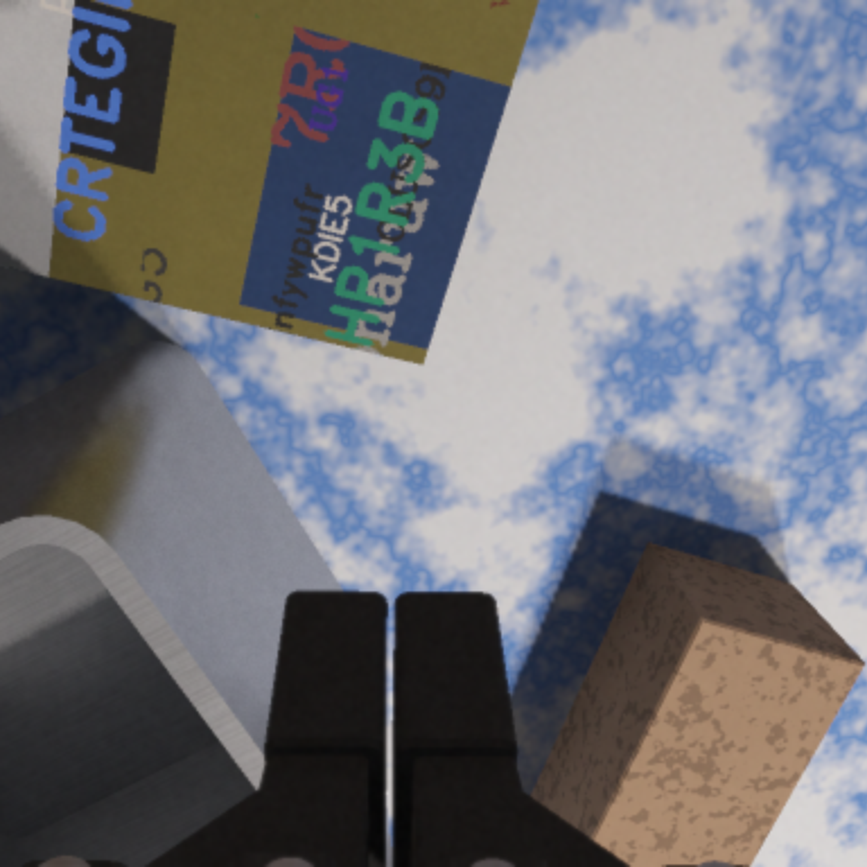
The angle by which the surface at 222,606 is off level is 90 deg.
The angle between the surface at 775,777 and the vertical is 90 deg.
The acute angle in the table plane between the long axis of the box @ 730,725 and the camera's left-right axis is 71 deg.
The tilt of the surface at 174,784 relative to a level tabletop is 90 deg.
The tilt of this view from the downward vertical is 21 deg.
